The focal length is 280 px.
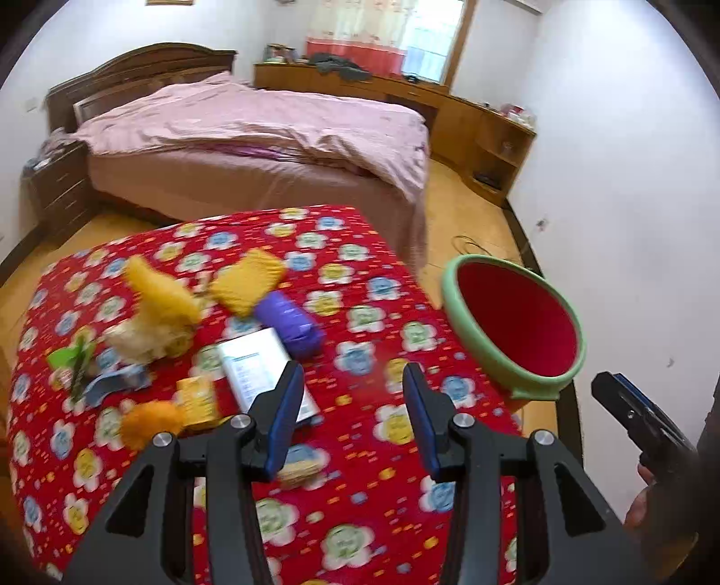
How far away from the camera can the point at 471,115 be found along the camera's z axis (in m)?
2.173

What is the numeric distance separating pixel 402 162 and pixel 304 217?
0.528 meters

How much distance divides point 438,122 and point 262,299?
300.7cm

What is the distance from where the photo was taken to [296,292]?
0.980 ft

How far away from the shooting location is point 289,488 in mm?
165

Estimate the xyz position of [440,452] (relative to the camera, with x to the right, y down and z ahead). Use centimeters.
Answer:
(2.4, 4.5, 6.9)

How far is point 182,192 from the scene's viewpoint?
91.9cm

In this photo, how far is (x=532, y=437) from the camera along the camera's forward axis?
6.4cm

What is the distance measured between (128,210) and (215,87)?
143.9 centimetres

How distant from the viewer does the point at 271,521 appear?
14.2cm

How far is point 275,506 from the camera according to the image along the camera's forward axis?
15.2 centimetres

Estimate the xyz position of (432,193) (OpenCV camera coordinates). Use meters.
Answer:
(0.590, -0.822, 2.017)

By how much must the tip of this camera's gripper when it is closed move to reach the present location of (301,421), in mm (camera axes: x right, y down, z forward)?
(-42, 58, 59)

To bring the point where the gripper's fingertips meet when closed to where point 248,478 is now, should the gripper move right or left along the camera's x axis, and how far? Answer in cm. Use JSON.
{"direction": "left", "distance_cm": 3.0}

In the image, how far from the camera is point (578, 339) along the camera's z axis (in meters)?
0.305

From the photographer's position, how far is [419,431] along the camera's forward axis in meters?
0.084

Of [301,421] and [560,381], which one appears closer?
[301,421]

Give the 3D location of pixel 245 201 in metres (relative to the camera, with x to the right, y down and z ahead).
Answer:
(-0.402, -0.345, 0.894)

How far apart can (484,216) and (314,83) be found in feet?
7.817

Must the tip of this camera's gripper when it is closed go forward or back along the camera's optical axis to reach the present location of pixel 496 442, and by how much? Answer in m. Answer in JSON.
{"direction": "back", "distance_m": 0.061}

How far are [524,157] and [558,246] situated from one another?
44.34 inches

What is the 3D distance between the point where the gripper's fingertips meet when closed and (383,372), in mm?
127

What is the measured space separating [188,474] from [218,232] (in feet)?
1.139

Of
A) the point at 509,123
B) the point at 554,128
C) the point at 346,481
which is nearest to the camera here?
the point at 346,481

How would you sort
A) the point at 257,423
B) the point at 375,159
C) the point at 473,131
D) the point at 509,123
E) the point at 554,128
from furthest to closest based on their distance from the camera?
the point at 473,131 → the point at 509,123 → the point at 554,128 → the point at 375,159 → the point at 257,423

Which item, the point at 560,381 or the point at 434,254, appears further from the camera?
the point at 434,254

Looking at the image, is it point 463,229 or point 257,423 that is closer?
point 257,423
